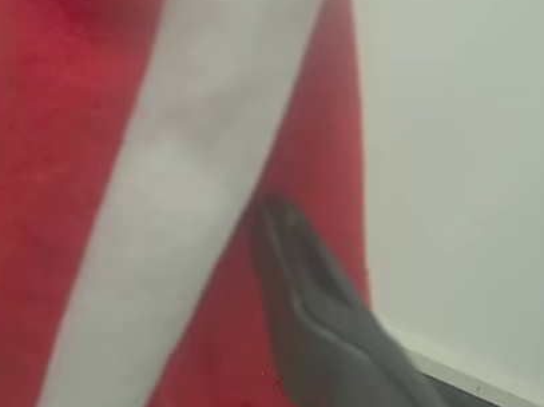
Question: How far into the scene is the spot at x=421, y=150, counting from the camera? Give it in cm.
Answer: 63.4

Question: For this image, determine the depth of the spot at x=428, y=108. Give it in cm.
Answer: 61.0

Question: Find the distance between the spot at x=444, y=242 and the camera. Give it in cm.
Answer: 67.0

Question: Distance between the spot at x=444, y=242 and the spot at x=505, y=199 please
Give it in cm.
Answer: 7.6

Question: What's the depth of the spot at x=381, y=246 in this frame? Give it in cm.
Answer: 70.8

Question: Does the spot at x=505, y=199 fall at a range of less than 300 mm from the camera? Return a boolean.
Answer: false

